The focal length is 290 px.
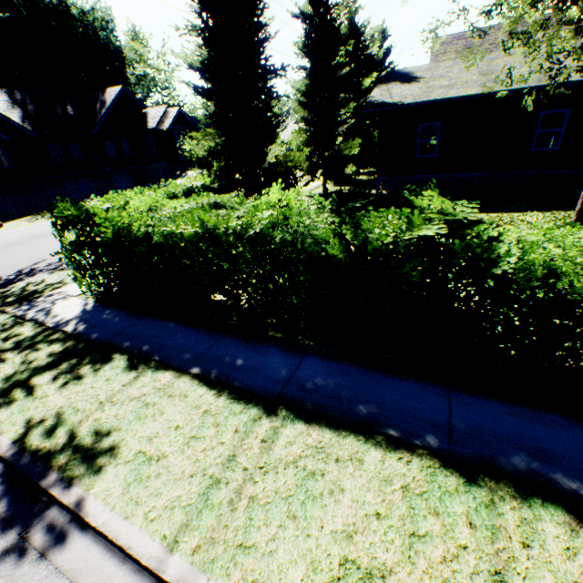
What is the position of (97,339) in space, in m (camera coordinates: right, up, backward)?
(-4.05, -1.00, -6.10)

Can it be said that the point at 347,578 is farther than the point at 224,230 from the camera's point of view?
No

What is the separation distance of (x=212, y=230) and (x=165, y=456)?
3.34 m

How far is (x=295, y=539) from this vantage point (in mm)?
2732

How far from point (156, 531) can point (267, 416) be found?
5.36ft

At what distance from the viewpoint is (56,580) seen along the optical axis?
2717 mm

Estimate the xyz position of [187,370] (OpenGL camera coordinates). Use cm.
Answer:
(-178, -135, -499)

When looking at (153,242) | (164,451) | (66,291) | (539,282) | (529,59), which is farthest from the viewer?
(66,291)

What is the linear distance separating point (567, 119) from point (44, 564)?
20259mm

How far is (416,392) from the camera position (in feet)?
13.6

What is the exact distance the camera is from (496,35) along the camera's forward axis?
28875mm

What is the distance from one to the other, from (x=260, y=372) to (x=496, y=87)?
51.9ft

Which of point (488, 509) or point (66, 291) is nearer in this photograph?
point (488, 509)

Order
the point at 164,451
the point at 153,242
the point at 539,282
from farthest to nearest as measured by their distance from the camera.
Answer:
the point at 153,242
the point at 164,451
the point at 539,282

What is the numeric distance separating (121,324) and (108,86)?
186 feet

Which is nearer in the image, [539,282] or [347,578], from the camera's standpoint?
[347,578]

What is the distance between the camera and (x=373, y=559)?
255 cm

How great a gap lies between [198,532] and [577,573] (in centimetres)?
328

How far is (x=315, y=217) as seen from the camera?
4441 millimetres

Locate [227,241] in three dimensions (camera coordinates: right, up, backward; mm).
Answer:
(-1120, 866, -5086)

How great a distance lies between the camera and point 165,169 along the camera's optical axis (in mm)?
34281

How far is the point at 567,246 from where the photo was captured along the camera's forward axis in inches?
134

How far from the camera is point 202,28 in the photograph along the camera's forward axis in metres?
8.65
